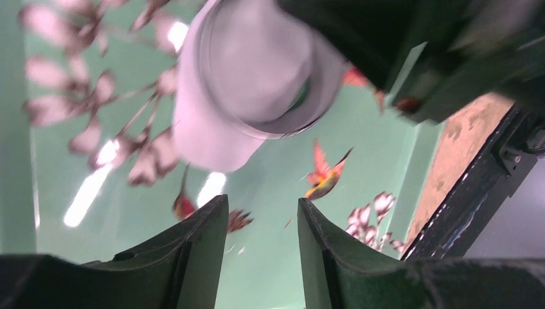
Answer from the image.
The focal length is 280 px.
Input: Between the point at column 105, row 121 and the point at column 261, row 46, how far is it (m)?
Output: 0.099 meters.
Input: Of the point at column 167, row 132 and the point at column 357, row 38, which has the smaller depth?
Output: The point at column 357, row 38.
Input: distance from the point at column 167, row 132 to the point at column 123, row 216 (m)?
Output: 0.060 meters.
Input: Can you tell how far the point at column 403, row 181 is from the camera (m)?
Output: 0.273 meters.
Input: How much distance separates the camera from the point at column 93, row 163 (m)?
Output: 0.155 meters.
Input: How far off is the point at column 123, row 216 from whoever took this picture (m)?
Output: 0.171 meters.
